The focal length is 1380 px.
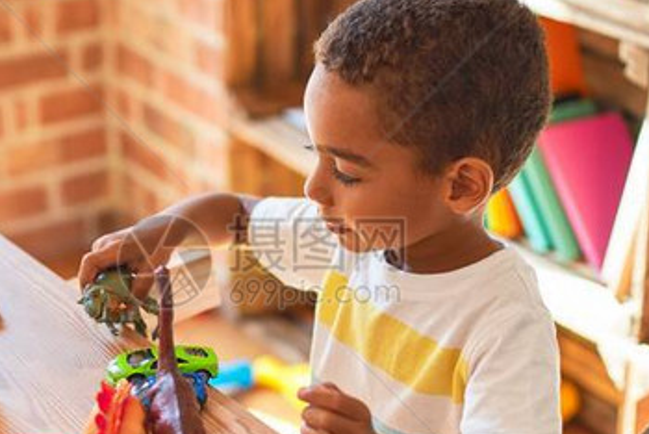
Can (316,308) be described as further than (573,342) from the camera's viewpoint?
No

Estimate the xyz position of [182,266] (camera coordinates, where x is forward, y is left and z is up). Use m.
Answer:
(1.23, 0.13, -0.04)

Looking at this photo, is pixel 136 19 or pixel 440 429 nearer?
pixel 440 429

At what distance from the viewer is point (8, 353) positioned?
112cm

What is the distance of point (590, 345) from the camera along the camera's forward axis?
2.07 meters

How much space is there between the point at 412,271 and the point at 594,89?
38.2 inches

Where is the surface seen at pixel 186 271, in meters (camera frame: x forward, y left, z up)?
(1.22, 0.12, -0.05)

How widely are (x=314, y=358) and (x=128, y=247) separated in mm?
212

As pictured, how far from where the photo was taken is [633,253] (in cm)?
177

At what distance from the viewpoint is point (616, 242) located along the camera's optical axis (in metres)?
1.80

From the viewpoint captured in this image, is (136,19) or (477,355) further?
(136,19)

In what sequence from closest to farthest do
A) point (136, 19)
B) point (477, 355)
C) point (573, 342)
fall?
point (477, 355), point (573, 342), point (136, 19)

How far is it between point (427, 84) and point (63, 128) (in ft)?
5.95

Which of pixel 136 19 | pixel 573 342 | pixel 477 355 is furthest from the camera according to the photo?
pixel 136 19

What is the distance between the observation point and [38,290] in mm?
1225

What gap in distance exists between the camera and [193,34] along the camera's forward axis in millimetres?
2452

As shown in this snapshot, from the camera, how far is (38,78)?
270 centimetres

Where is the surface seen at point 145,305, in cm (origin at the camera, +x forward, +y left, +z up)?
(115, 15, -7)

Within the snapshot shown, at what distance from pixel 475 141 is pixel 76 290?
1.25 feet

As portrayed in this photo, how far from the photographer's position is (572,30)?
2026 millimetres

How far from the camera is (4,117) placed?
2682 mm

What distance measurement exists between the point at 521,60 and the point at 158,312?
352mm

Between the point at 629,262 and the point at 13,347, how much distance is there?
0.92 m
